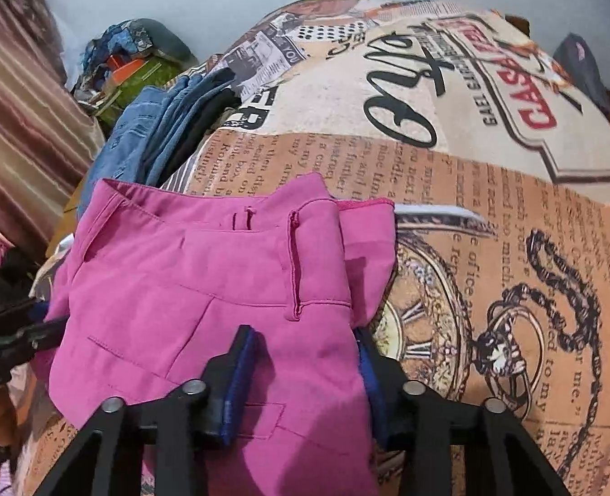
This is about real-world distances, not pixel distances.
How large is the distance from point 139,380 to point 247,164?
17.0cm

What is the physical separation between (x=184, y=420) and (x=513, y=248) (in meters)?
0.173

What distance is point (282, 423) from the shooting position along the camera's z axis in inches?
3.39

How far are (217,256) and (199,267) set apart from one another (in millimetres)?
12

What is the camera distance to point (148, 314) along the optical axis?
0.131m

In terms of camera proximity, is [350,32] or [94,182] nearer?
[94,182]

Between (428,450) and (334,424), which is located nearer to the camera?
(428,450)

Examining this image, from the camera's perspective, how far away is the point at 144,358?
0.116m

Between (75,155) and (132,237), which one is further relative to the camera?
(75,155)

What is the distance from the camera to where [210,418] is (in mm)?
65

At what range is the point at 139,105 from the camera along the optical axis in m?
0.364

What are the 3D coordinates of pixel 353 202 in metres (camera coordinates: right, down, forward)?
(0.028, -0.026, 0.159)

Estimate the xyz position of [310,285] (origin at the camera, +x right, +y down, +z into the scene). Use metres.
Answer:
(0.002, 0.016, 0.123)

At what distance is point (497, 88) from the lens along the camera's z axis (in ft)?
0.541

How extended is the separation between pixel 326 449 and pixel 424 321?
7.3 cm

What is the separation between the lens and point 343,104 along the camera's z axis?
0.201 m

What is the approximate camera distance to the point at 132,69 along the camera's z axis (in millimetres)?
1087

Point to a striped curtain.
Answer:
(6, 116)
